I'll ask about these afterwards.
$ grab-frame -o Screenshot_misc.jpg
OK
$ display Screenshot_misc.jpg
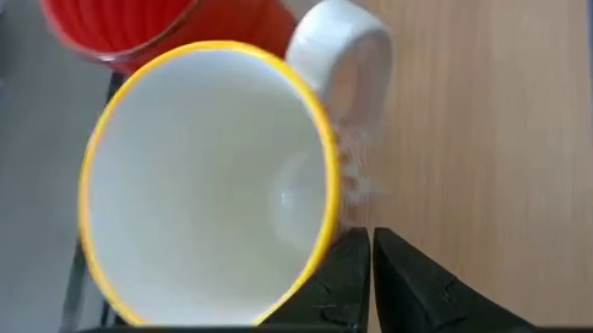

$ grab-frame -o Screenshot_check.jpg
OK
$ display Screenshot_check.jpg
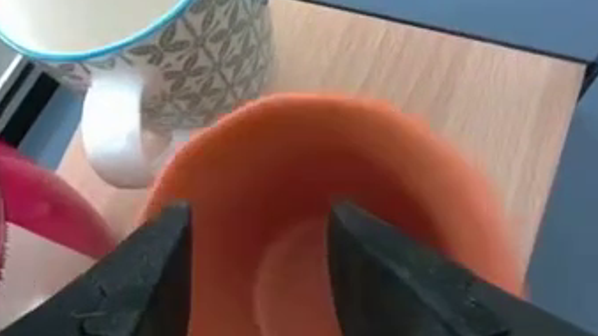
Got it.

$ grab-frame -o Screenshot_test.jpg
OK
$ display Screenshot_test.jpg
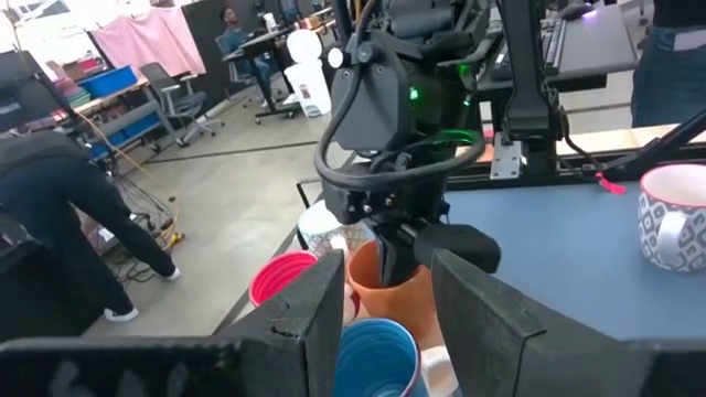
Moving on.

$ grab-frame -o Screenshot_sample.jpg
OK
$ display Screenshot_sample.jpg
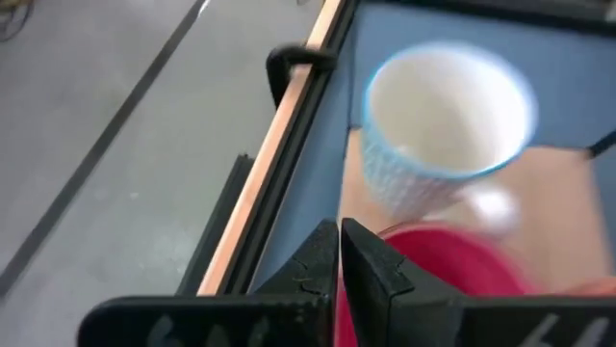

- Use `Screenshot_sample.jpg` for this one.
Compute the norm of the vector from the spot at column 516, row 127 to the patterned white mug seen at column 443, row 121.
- 0.032m
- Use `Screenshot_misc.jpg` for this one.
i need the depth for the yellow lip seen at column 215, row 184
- 0.137m
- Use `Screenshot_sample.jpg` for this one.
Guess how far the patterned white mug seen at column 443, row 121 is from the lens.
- 0.144m
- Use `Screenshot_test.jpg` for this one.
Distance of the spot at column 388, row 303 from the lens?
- 0.353m
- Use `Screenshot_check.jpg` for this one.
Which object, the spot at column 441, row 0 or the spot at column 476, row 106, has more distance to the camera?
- the spot at column 441, row 0
